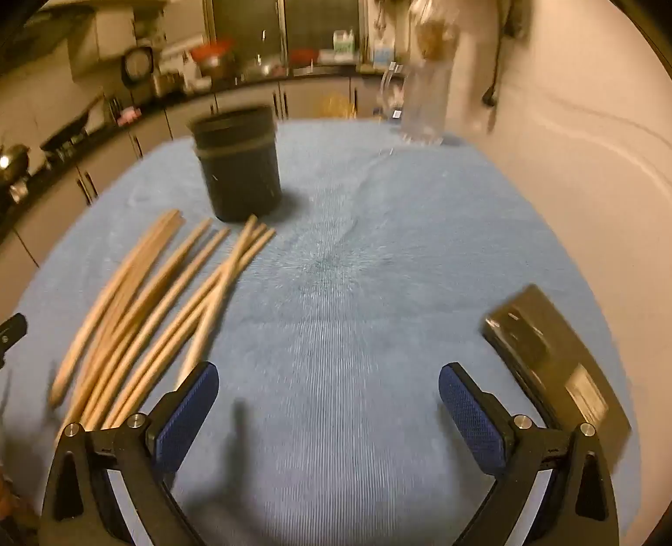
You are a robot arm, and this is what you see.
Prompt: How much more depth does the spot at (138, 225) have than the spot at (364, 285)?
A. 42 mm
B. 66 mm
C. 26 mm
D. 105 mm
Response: B

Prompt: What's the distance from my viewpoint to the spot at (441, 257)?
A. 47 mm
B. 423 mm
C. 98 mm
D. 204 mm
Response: D

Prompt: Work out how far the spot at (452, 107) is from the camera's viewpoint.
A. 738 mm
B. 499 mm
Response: A

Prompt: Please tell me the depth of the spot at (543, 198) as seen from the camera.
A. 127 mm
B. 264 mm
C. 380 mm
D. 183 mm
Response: C

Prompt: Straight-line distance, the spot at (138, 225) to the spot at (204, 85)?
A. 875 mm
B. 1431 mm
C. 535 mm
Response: B

